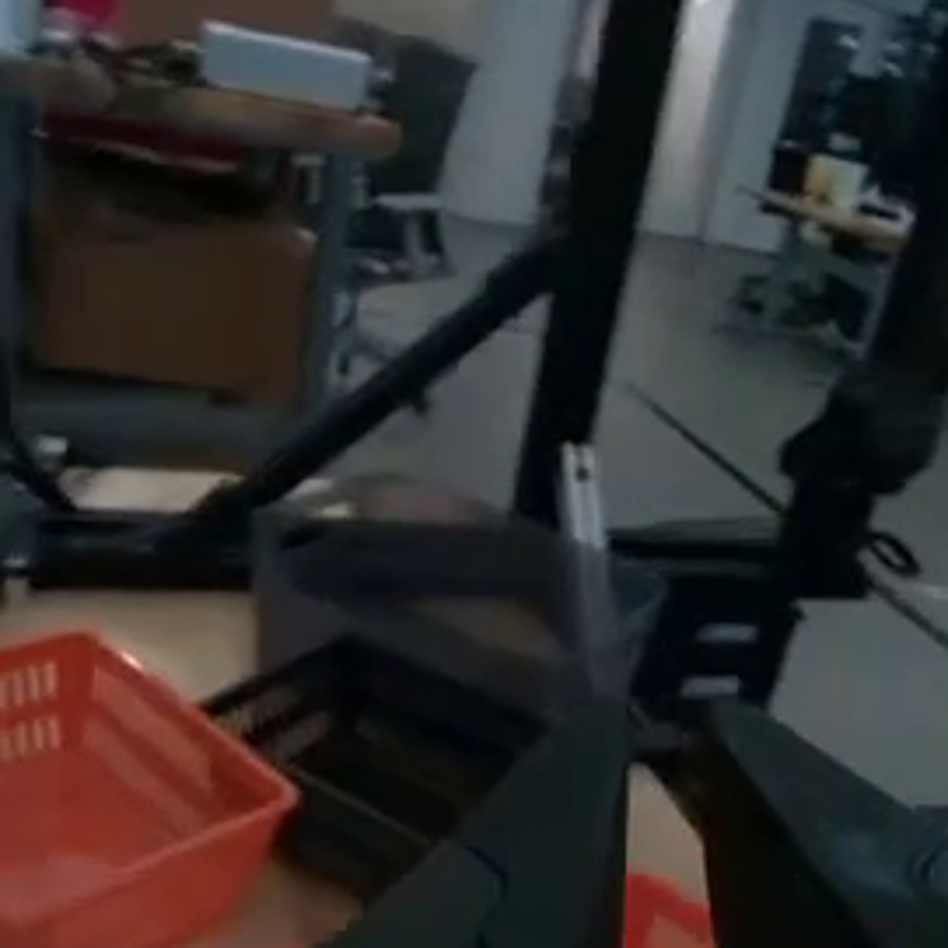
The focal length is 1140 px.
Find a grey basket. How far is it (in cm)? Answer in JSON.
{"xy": [397, 568], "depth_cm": 71.9}
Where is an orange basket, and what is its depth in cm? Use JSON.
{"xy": [68, 809], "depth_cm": 48.1}
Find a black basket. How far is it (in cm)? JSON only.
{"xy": [386, 739], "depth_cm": 57.0}
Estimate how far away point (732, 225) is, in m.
5.356
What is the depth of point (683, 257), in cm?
551.6
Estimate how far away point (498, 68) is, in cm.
451.3
